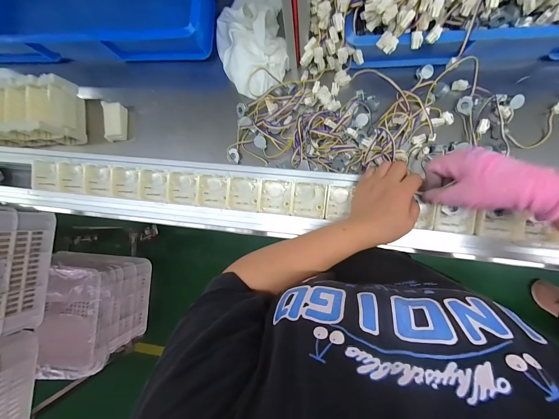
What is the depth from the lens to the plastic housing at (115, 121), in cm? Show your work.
Edges: (113, 102), (117, 141)
Physical span parallel to the image plane ≈ 8.8 cm
Span in the image = √((117 − 113)² + (141 − 102)²) = 39 px
Focal length ≈ 260 px
Distance = focal length × physical span ÷ span in the image = 260 × 8.8 ÷ 39 = 58.7 cm
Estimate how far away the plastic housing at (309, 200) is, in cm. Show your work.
Edges: (309, 182), (309, 217)
Physical span parallel to the image plane ≈ 5.3 cm
Span in the image = 217 − 182 = 35 px
Distance = focal length × physical span ÷ span in the image = 260 × 5.3 ÷ 35 = 39.4 cm
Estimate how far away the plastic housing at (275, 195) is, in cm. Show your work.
Edges: (275, 180), (275, 213)
Physical span parallel to the image plane ≈ 5.1 cm
Span in the image = 213 − 180 = 33 px
Distance = focal length × physical span ÷ span in the image = 260 × 5.1 ÷ 33 = 40.2 cm
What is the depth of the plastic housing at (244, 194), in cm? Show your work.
Edges: (244, 177), (244, 210)
Physical span parallel to the image plane ≈ 5.2 cm
Span in the image = 210 − 177 = 33 px
Distance = focal length × physical span ÷ span in the image = 260 × 5.2 ÷ 33 = 41.0 cm
